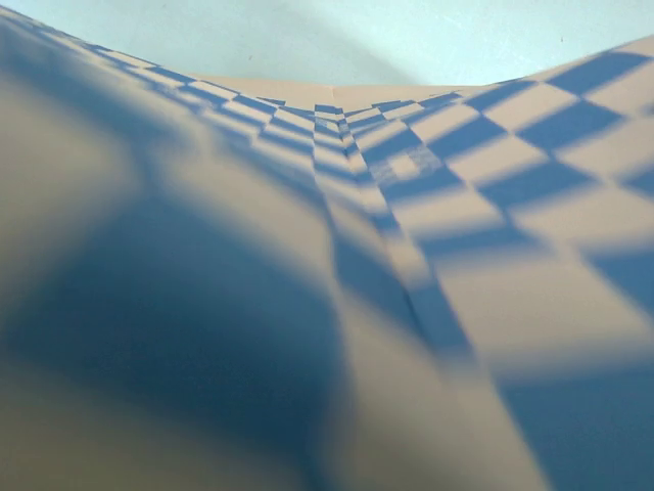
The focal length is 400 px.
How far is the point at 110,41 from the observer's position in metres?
0.247

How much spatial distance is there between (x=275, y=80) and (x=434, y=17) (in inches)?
4.09

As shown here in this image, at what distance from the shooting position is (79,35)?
246 mm

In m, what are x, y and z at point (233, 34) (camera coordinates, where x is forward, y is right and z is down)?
(0.244, -0.060, -0.132)

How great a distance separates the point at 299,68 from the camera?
24.8 centimetres

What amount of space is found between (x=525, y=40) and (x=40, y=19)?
29.9cm

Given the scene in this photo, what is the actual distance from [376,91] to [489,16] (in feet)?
0.265

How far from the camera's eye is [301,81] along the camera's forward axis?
250 mm

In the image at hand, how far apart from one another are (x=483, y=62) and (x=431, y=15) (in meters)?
0.043

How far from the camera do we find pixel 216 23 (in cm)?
24.3

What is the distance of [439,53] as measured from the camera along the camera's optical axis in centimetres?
24.5

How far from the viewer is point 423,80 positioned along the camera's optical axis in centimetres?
24.9

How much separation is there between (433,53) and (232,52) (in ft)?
0.409

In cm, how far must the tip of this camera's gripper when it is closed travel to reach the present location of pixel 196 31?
19.6

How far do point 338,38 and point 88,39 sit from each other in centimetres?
15.6

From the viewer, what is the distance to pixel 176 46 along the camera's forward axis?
0.810ft

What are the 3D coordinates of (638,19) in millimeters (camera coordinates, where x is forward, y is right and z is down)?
(238, 184, -137)

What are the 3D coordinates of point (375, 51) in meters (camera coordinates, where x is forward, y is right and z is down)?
(0.245, 0.028, -0.121)

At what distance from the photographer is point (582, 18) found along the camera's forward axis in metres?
0.238
